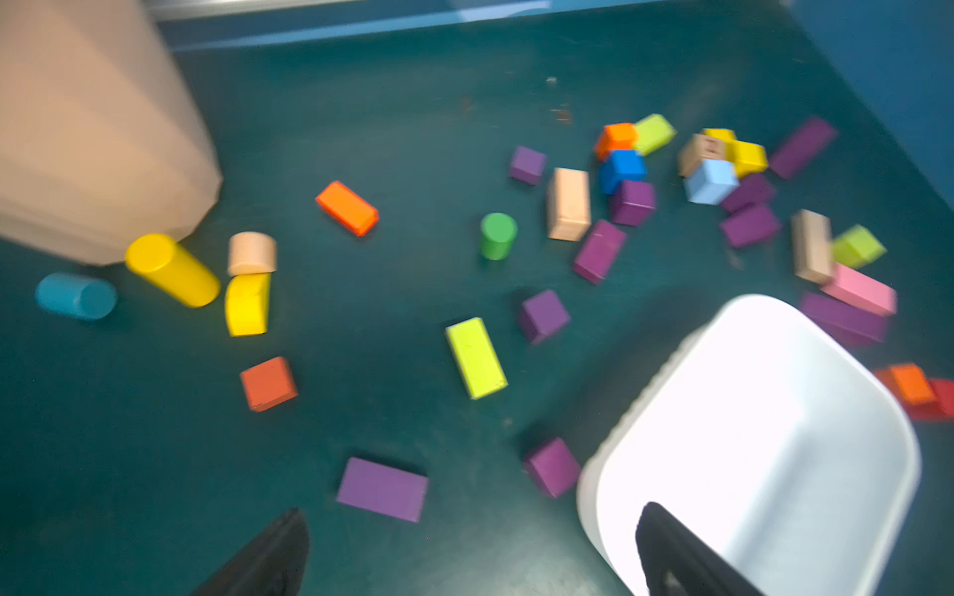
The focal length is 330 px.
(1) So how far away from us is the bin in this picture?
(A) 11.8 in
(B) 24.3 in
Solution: A
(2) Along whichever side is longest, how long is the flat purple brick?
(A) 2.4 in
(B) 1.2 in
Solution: A
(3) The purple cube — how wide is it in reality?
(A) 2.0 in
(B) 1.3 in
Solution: B
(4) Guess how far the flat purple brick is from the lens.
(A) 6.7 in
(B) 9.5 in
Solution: B
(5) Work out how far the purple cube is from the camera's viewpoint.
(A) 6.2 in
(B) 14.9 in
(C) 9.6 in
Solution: C
